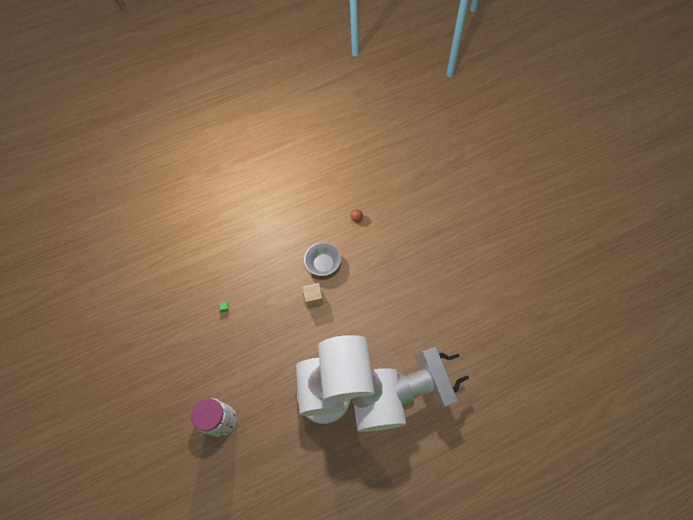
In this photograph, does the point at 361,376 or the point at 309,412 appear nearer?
the point at 361,376

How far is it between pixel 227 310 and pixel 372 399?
1.908 ft

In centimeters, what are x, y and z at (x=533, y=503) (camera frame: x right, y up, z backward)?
(45.6, -59.5, -113.2)

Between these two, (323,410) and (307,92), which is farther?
(307,92)

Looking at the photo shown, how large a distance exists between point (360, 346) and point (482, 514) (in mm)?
549

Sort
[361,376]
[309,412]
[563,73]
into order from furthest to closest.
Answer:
1. [563,73]
2. [309,412]
3. [361,376]

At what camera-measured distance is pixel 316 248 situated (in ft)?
4.713

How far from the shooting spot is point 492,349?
51.10 inches

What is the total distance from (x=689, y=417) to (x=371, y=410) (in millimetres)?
864

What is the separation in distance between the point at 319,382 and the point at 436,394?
0.275m

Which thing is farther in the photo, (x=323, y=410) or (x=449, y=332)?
(x=449, y=332)

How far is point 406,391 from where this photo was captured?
3.372ft

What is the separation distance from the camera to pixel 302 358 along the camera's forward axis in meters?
1.311

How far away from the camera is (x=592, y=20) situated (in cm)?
184.4

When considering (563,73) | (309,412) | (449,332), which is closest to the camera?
(309,412)

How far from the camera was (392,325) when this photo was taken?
4.399 feet

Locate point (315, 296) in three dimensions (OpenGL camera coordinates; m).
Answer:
(-0.089, -0.106, -1.337)

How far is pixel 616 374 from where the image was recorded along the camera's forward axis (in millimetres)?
1254

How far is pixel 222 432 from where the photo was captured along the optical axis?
1172mm

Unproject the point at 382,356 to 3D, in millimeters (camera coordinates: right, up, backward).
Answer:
(101, -271, -1303)

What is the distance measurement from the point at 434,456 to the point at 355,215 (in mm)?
726

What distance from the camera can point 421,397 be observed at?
125.1 centimetres

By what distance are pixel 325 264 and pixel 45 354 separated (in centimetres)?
85.5
